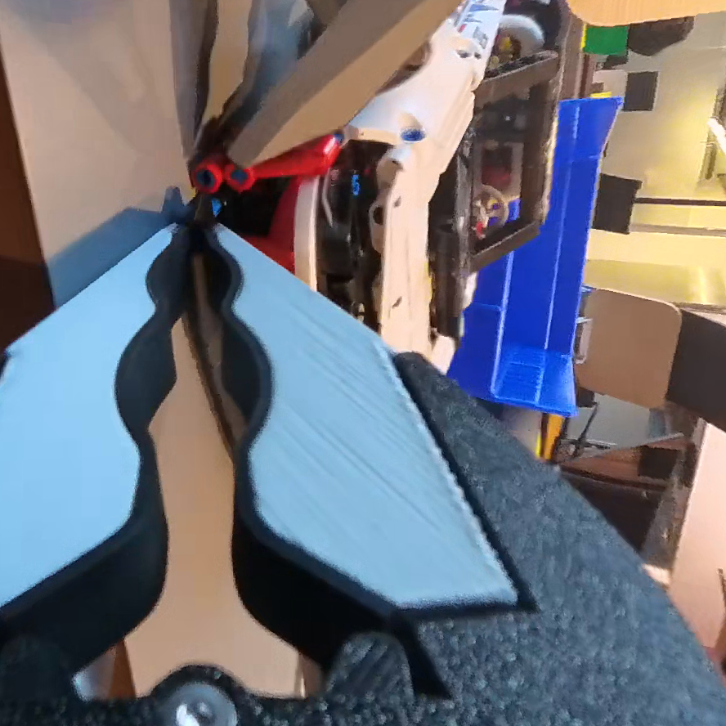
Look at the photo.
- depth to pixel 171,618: 18cm
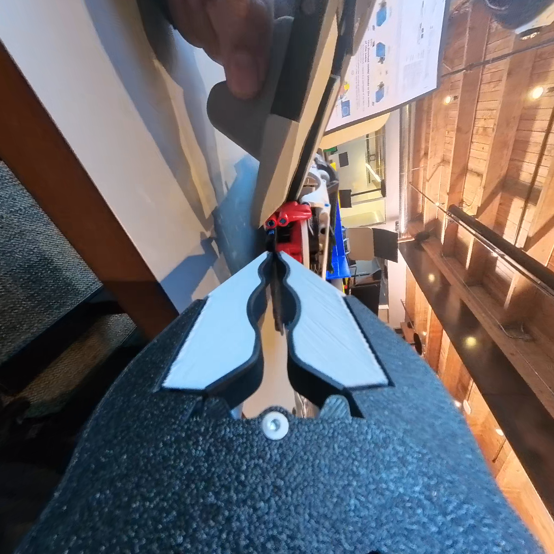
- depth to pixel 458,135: 457cm
